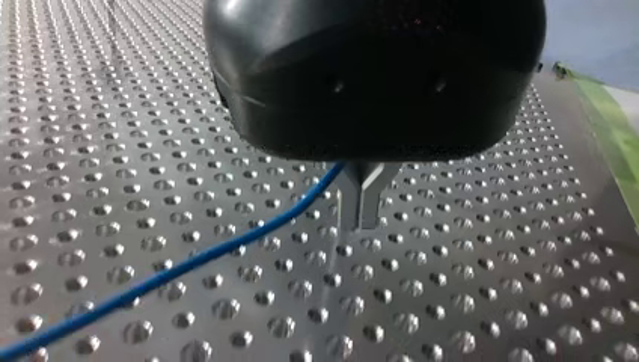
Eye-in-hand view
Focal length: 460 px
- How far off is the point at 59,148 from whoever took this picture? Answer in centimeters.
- 23.0 centimeters
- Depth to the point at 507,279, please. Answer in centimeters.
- 19.5 centimeters
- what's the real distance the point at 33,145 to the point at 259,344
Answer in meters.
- 0.165 meters
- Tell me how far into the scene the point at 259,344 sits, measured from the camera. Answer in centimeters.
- 14.6 centimeters
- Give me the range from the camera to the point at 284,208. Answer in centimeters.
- 21.4 centimeters
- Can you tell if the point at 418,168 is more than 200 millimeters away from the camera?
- Yes
